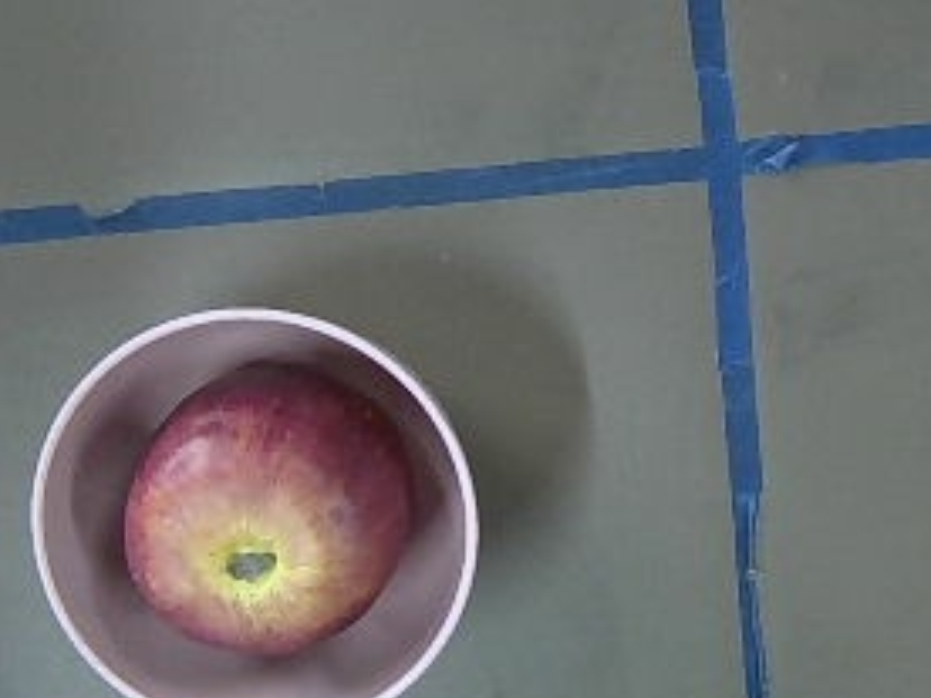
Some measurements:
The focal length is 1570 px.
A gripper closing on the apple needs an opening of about 7 cm.
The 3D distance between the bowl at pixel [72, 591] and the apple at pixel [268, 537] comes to 7 cm.
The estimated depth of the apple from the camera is 41 cm.
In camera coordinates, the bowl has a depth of 43 cm.
